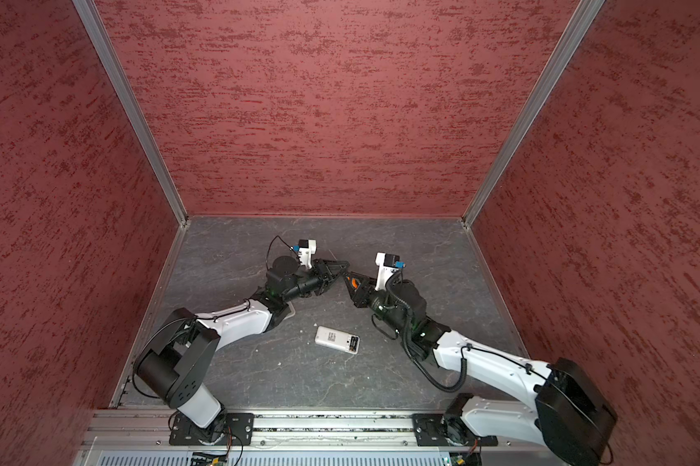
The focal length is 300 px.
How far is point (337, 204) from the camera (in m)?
1.23
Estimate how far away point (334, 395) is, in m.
0.81
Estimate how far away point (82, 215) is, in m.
0.73
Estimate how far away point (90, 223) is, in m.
0.76
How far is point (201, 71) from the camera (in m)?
0.84
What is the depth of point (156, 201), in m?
1.08
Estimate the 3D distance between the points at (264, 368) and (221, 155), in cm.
71.9
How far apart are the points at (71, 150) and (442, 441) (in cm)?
112.5
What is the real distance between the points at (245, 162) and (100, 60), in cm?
46.6
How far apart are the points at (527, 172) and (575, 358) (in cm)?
54.8
